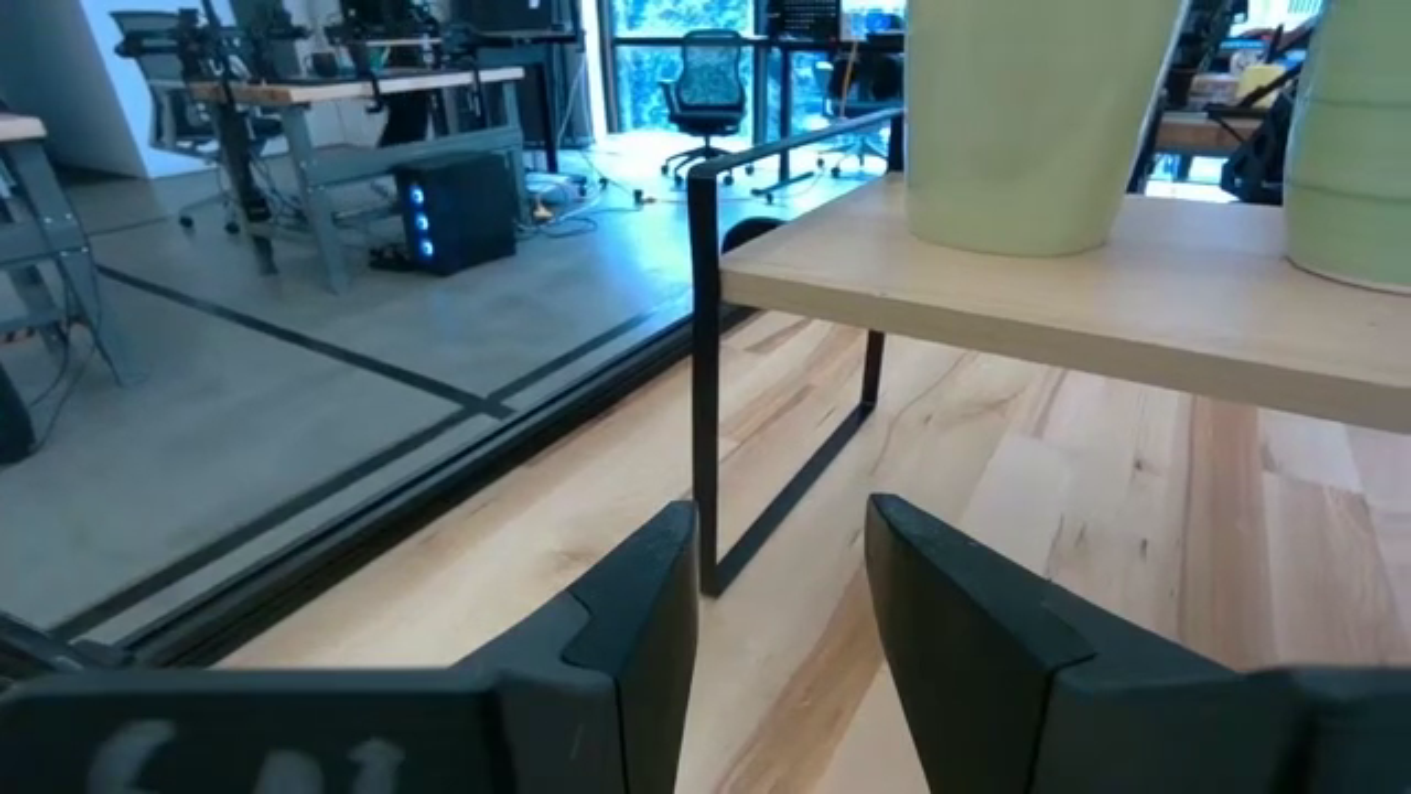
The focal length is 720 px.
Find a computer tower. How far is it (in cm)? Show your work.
Location: (457, 195)
Endpoints: (405, 222), (516, 204)
Span in pixels = sqrt((516 - 405)**2 + (222 - 204)**2) = 112 px
True span ~ 50.3 cm
Depth = focal length * true span / span in pixels = 720 * 50.3 / 112 = 323.4 cm
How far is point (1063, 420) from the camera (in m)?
0.444
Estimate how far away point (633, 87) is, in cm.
519.8
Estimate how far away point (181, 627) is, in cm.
28.1
